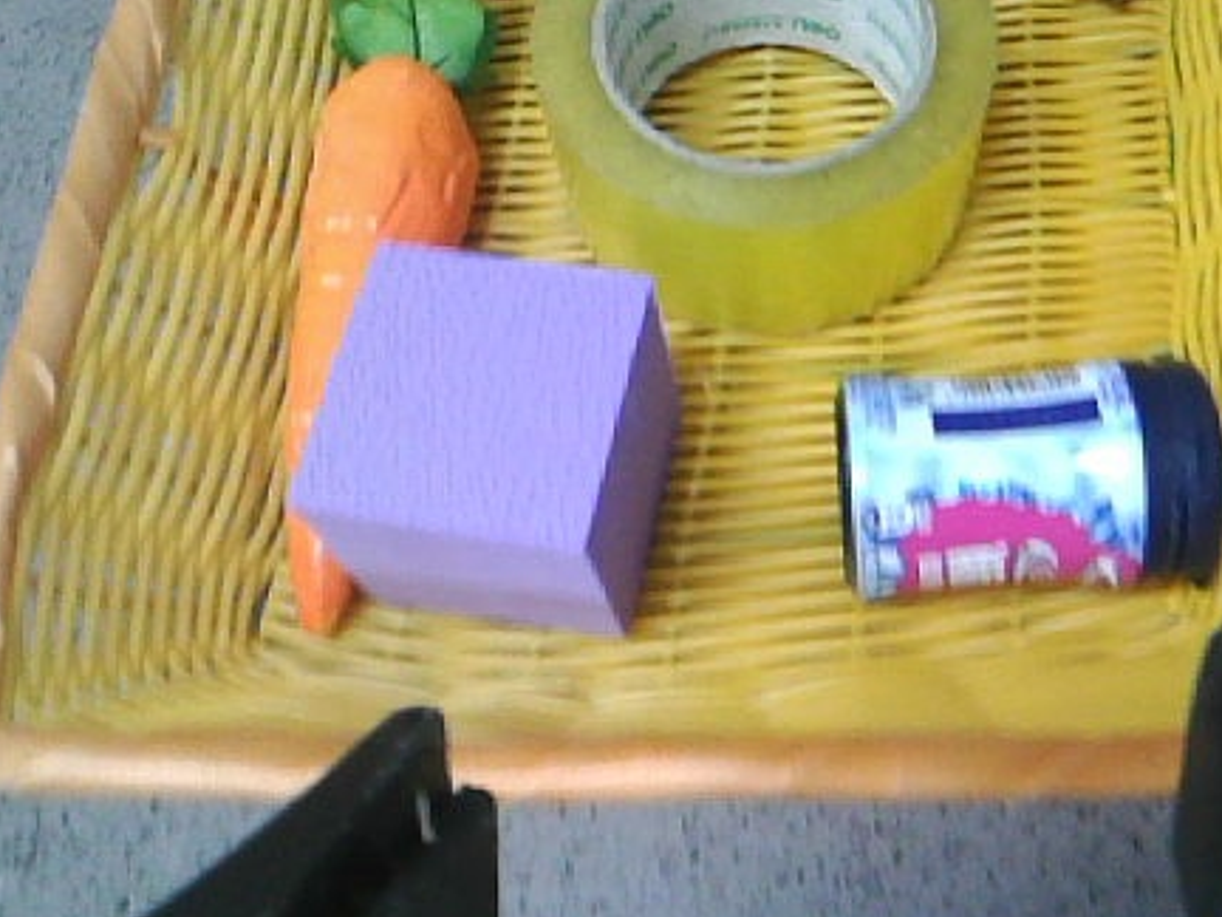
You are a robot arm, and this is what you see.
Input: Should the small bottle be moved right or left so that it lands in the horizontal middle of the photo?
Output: left
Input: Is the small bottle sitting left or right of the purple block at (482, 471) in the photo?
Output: right
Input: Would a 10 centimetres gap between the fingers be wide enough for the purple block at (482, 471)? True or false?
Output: true
